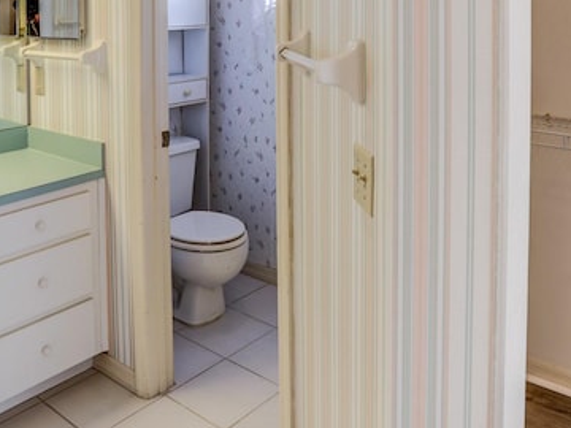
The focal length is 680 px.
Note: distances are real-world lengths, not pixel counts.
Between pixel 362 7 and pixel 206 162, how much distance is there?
2587 millimetres

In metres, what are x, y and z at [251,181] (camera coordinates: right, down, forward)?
(-0.18, -0.17, 3.59)

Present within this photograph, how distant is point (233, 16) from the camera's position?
345 cm

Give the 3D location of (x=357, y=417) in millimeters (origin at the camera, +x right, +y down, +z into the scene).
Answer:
(143, 400, 1377)

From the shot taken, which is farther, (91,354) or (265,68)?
(265,68)

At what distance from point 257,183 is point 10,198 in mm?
1542

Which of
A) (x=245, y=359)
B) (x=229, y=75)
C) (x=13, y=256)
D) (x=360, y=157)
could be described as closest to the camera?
(x=360, y=157)

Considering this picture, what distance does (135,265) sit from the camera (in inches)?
99.8

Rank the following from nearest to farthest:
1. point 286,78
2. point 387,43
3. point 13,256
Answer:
1. point 387,43
2. point 286,78
3. point 13,256

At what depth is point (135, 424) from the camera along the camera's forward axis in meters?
2.45

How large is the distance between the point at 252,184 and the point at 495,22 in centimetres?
293

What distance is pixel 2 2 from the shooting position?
255 cm

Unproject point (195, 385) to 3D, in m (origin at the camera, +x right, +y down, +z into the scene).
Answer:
(-0.34, 0.66, 2.69)

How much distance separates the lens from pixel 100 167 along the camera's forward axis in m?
2.54

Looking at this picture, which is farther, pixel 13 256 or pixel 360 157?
pixel 13 256

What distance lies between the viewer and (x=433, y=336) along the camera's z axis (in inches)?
35.5

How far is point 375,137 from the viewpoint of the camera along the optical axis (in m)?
1.10

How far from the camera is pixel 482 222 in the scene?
0.75 meters

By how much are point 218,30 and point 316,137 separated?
2103 mm

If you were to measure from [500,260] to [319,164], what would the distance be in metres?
0.91

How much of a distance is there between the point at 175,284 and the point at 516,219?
284 cm

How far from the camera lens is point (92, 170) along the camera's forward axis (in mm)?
2514

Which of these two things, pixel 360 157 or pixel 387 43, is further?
pixel 360 157
